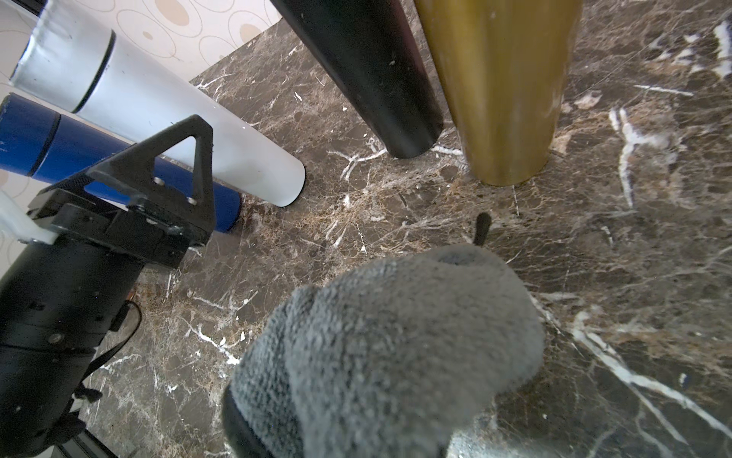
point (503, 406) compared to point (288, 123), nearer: Point (503, 406)
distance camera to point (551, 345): 17.1 cm
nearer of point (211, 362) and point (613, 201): Point (613, 201)
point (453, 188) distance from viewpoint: 23.2 cm
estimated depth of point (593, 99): 19.5 cm
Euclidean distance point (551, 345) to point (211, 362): 37.7 cm
